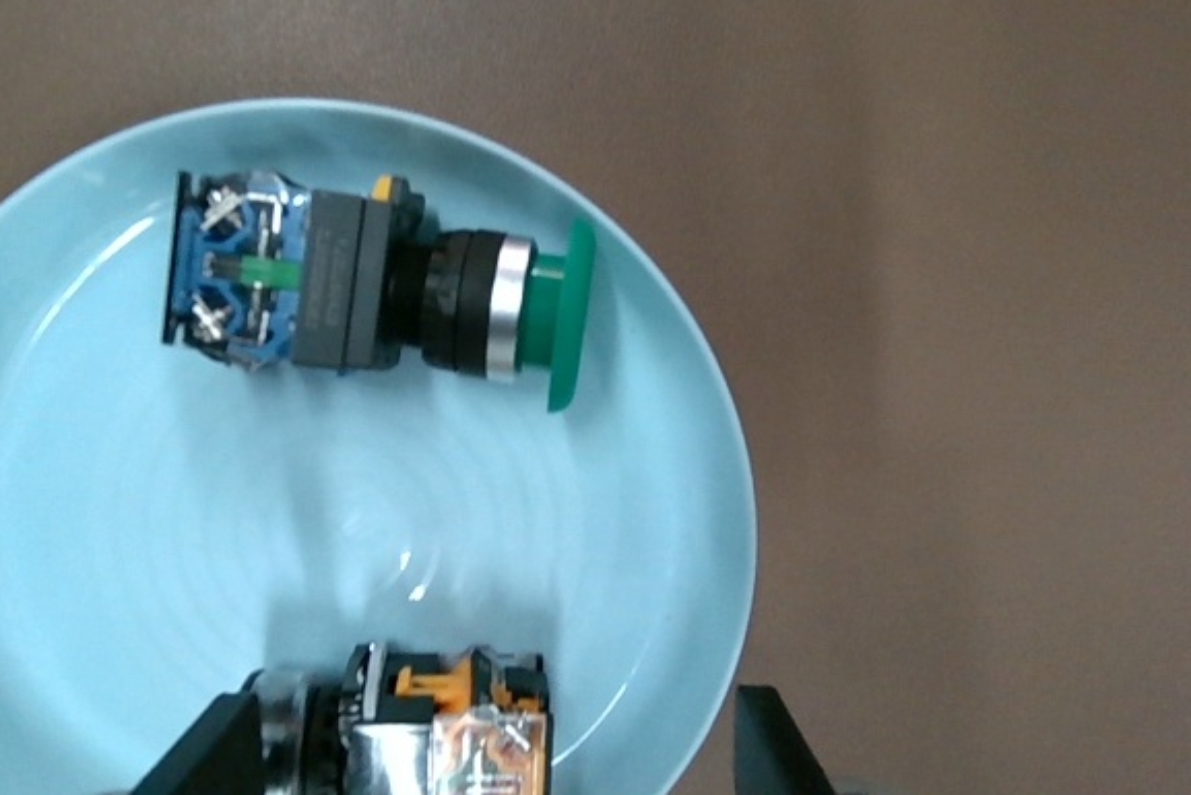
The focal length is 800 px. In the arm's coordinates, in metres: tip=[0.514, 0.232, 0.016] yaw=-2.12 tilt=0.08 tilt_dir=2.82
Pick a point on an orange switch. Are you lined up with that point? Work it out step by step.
Orange switch: at (448, 754)
Going straight down, the gripper lands at: (505, 680)
Offset right in the picture ≈ -0.012 m
Offset up in the picture ≈ -0.010 m
Picture right, in the arm's axes = (cos(yaw), sin(yaw)) = (cos(-2.12), sin(-2.12)) = (-0.522, -0.853)
Picture up, in the arm's axes = (-sin(yaw), cos(yaw)) = (0.853, -0.522)
Move = offset right × picture right + offset up × picture up = -0.012 × (-0.522, -0.853) + (-0.010) × (0.853, -0.522) = (-0.002, 0.015) m
Target = tip + move = (0.514, 0.232) + (-0.002, 0.015) = (0.512, 0.247) m
Length of the move = √((-0.002)² + 0.015²) = 0.015 m
Lined up (within 0.02 m)? 0.015 < 0.02, so yes
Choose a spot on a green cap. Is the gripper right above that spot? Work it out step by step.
Green cap: at (572, 316)
Going straight down, the gripper lands at: (505, 680)
Offset right in the picture ≈ 0.015 m
Offset up in the picture ≈ 0.079 m
Picture right, in the arm's axes = (cos(yaw), sin(yaw)) = (cos(-2.12), sin(-2.12)) = (-0.522, -0.853)
Picture up, in the arm's axes = (-sin(yaw), cos(yaw)) = (0.853, -0.522)
Move = offset right × picture right + offset up × picture up = 0.015 × (-0.522, -0.853) + 0.079 × (0.853, -0.522) = (0.060, -0.054) m
Target = tip + move = (0.514, 0.232) + (0.060, -0.054) = (0.574, 0.178) m
Length of the move = √(0.060² + (-0.054)²) = 0.081 m
Lined up (within 0.02 m)? 0.081 ≥ 0.02, so no
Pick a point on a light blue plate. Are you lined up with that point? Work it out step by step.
Light blue plate: at (75, 583)
Going straight down, the gripper lands at: (505, 680)
Offset right in the picture ≈ -0.099 m
Offset up in the picture ≈ 0.019 m
Picture right, in the arm's axes = (cos(yaw), sin(yaw)) = (cos(-2.12), sin(-2.12)) = (-0.522, -0.853)
Picture up, in the arm's axes = (-sin(yaw), cos(yaw)) = (0.853, -0.522)
Move = offset right × picture right + offset up × picture up = -0.099 × (-0.522, -0.853) + 0.019 × (0.853, -0.522) = (0.068, 0.075) m
Target = tip + move = (0.514, 0.232) + (0.068, 0.075) = (0.582, 0.307) m
Length of the move = √(0.068² + 0.075²) = 0.101 m
Lined up (within 0.02 m)? 0.101 ≥ 0.02, so no
